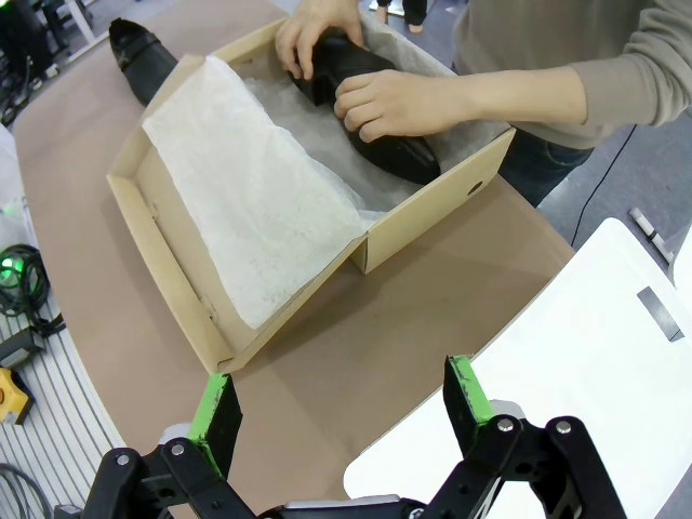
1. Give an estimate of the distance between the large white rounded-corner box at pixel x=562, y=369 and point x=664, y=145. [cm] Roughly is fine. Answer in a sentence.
The direct distance between the large white rounded-corner box at pixel x=562, y=369 and point x=664, y=145 works out to 219 cm.
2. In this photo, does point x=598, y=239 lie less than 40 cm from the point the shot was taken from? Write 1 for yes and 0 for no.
1
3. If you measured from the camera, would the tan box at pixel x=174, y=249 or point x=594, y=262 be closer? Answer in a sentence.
The tan box at pixel x=174, y=249 and point x=594, y=262 differ in depth, and the closer of them is point x=594, y=262.
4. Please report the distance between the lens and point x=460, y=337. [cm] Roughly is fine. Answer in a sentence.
The estimated depth of point x=460, y=337 from the camera is 42 cm.
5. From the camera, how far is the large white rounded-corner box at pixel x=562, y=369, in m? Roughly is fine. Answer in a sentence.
The distance from the camera to the large white rounded-corner box at pixel x=562, y=369 is 0.38 m.
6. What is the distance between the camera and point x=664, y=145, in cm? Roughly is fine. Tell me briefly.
Point x=664, y=145 has a depth from the camera of 164 cm.
